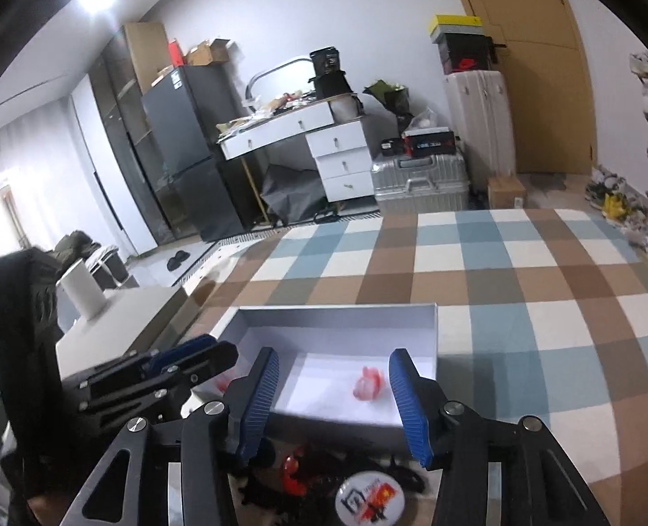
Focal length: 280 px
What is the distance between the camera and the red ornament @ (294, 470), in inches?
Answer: ~5.9 in
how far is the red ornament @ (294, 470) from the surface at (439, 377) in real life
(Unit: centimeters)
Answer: ~13.5 cm
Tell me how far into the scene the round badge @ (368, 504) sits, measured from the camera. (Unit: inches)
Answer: ~4.6 in
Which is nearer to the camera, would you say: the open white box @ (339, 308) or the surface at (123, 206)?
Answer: the open white box @ (339, 308)
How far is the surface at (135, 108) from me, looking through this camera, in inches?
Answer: ~66.6 in
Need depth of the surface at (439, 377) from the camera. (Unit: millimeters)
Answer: ~197 mm
